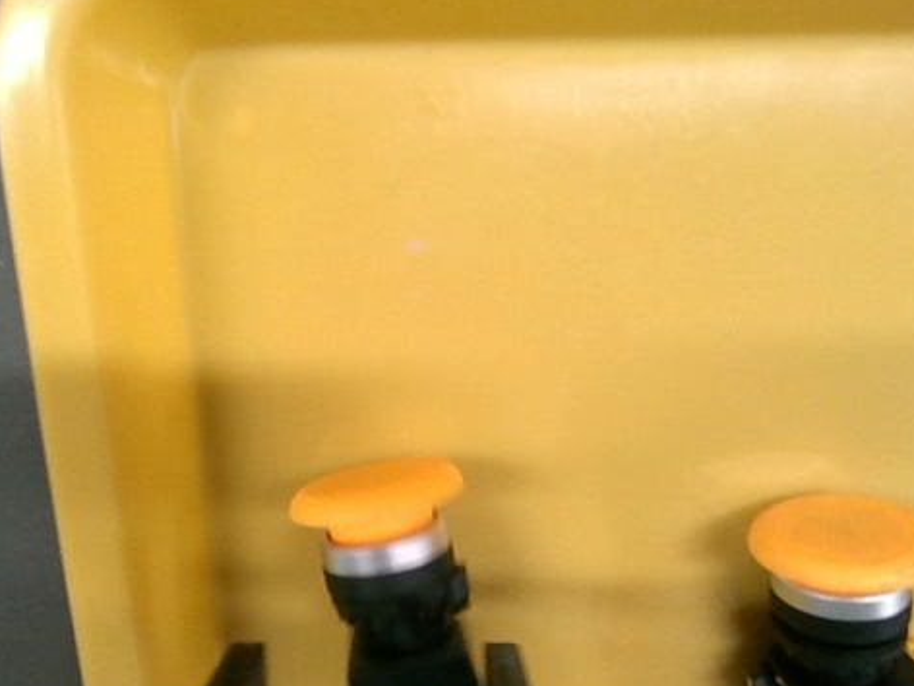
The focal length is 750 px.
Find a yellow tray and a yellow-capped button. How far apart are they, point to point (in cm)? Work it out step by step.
Yellow tray: pixel (639, 241), depth ≈ 17.1 cm
Yellow-capped button: pixel (382, 502), depth ≈ 16.4 cm
Gap across the image ≈ 8.3 cm
Depth gap = 17.1 - 16.4 = 0.7 cm
Total distance = √(gap across the image² + depth gap²) = √(8.3² + 0.7²) = 8.3 cm
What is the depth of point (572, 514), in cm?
19.0
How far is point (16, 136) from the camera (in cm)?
13.8
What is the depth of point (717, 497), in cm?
18.8
